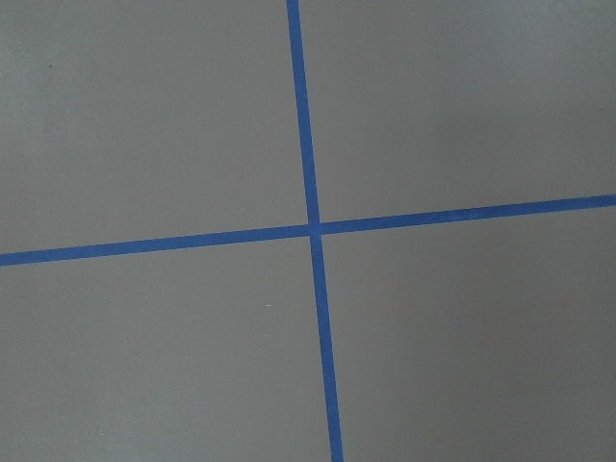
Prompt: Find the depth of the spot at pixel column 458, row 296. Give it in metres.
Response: 0.379 metres

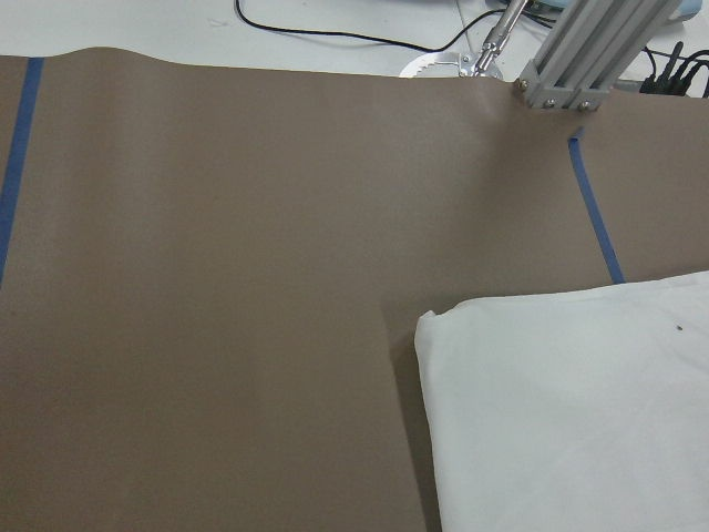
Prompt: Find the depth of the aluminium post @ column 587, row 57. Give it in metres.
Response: 0.378 metres

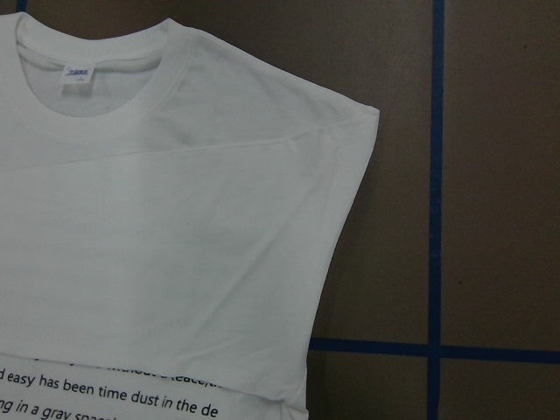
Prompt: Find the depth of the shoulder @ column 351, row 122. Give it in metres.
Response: 0.357 metres

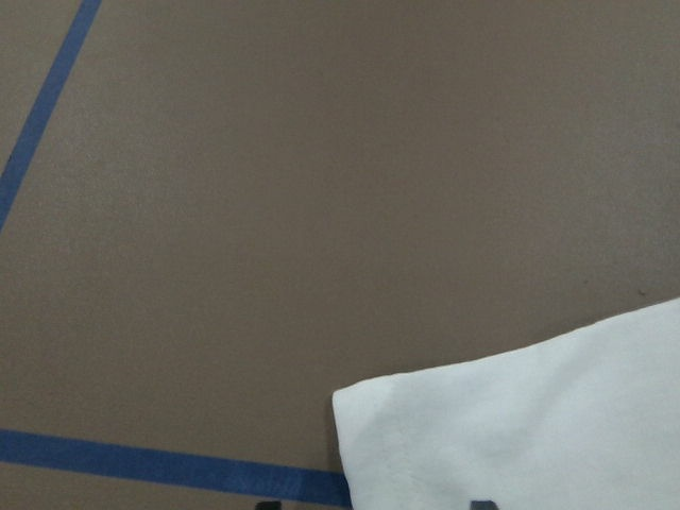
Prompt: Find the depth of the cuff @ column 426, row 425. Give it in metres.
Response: 0.166 metres

